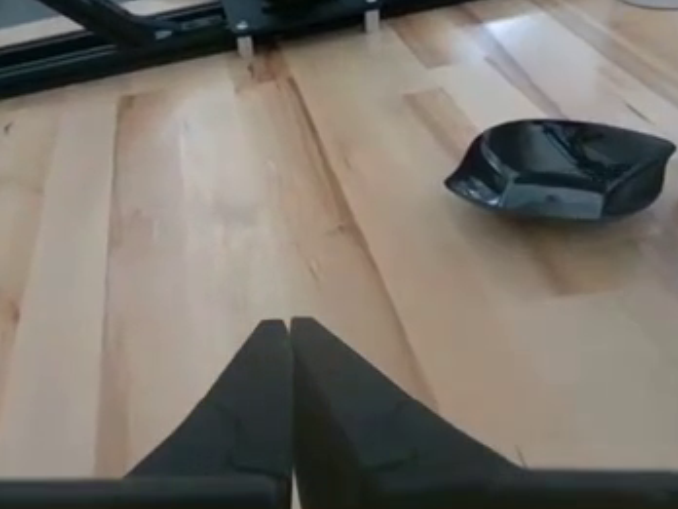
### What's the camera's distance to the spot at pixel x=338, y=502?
Its depth is about 7.6 cm.

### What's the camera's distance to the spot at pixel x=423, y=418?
Its depth is about 7.3 cm.

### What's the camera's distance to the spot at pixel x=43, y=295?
Its depth is about 31.6 cm.

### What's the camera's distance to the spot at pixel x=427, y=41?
Its depth is about 50.4 cm.

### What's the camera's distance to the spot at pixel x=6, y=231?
Its depth is about 35.8 cm.

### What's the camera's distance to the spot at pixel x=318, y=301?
Its depth is about 30.5 cm.

